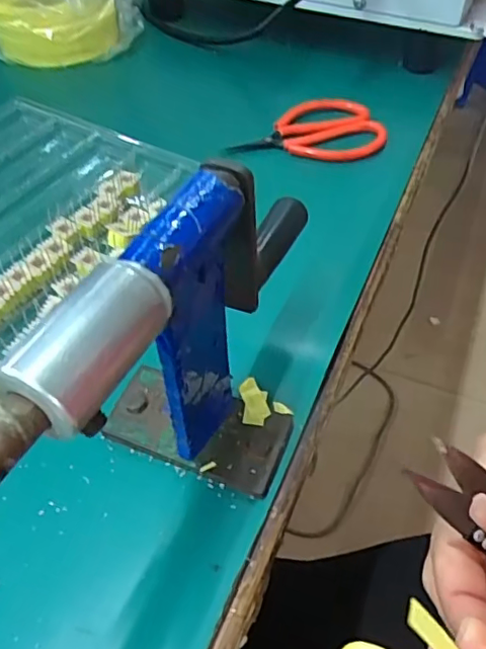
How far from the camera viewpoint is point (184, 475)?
250 mm

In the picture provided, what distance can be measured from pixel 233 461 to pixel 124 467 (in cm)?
4.8

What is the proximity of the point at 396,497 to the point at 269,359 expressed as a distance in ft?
2.466

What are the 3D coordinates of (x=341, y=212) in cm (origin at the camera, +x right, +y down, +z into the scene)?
(7.1, -8.1, 41.9)

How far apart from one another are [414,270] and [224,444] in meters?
1.160

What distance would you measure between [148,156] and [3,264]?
0.461 ft

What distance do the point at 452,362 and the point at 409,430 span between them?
19.0 centimetres

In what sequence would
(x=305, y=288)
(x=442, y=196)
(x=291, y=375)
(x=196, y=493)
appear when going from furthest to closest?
1. (x=442, y=196)
2. (x=305, y=288)
3. (x=291, y=375)
4. (x=196, y=493)

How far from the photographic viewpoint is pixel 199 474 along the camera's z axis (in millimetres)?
248

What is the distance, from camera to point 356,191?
1.369ft

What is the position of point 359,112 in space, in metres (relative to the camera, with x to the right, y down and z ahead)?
(0.088, -0.159, 0.441)

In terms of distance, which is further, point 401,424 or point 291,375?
point 401,424

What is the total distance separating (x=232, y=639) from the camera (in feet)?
0.700

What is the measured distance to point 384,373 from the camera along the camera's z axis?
3.785 feet

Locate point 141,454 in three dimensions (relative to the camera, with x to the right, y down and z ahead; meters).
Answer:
(-0.045, 0.058, 0.256)

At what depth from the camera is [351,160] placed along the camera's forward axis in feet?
1.336

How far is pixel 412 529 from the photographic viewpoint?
96.7 centimetres

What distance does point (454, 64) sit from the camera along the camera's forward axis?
50.2 centimetres

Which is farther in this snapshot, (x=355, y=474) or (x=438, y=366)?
(x=438, y=366)

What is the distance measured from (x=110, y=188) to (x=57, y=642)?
248mm

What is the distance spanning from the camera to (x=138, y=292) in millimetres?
150

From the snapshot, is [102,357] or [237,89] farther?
[237,89]

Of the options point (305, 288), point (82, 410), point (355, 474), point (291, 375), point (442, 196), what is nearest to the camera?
point (82, 410)
